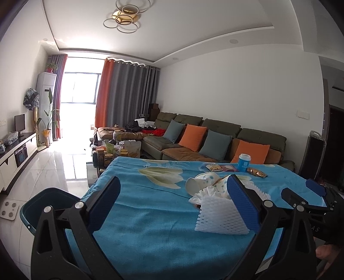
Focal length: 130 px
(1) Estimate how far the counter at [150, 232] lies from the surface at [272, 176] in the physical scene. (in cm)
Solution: 60.7
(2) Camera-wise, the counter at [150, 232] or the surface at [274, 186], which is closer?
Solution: counter at [150, 232]
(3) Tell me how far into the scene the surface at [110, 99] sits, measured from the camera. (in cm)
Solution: 323.1
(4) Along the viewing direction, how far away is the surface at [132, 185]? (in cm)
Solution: 33.8
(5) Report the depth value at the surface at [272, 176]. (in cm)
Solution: 49.4
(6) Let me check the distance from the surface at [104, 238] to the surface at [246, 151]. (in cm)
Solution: 160.1
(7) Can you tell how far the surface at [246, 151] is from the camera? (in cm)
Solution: 141.1
